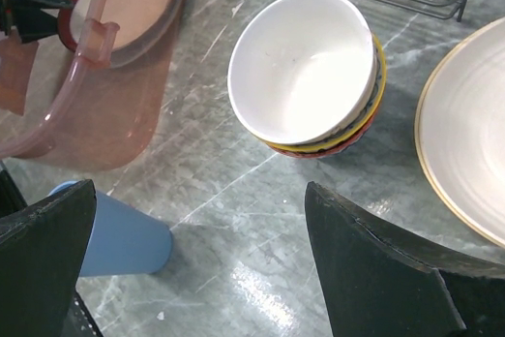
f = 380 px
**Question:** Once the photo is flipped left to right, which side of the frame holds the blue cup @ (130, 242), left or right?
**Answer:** Right.

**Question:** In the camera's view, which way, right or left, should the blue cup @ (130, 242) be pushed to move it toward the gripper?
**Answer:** Right.

